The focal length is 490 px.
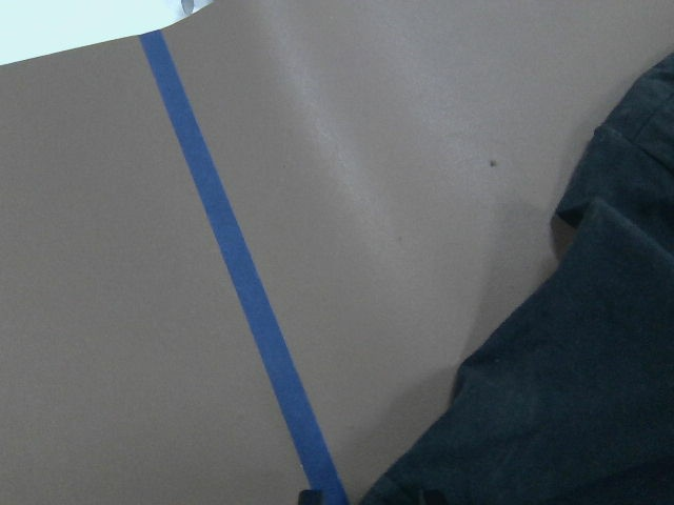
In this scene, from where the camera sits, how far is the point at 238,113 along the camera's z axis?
214 mm

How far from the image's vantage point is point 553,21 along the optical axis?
0.26 meters

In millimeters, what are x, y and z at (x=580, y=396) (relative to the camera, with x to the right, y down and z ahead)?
(89, 52, 179)

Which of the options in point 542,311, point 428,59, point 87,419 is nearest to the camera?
point 87,419

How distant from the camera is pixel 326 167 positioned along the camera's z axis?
210 mm

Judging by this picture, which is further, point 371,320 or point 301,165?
point 301,165

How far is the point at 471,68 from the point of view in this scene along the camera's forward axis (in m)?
0.24

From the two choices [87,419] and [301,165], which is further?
[301,165]

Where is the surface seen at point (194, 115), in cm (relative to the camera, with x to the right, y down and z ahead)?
(-6.2, -6.1, 21.1)

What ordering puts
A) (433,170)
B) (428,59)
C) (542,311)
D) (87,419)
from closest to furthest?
(87,419) → (542,311) → (433,170) → (428,59)

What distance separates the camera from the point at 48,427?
0.16 m

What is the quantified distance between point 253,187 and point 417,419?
4.37 inches

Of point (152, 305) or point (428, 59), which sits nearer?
point (152, 305)

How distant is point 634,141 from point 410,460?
6.97 inches

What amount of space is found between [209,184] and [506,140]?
0.14 m

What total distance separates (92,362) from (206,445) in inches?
1.96

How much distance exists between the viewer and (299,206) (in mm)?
202

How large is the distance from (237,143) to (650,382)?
0.19m

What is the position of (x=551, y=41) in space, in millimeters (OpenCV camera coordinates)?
(111, -111, 254)

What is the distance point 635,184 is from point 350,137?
0.13 m

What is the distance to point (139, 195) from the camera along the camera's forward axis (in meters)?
0.20

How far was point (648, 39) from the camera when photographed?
264 mm

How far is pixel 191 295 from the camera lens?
0.18m
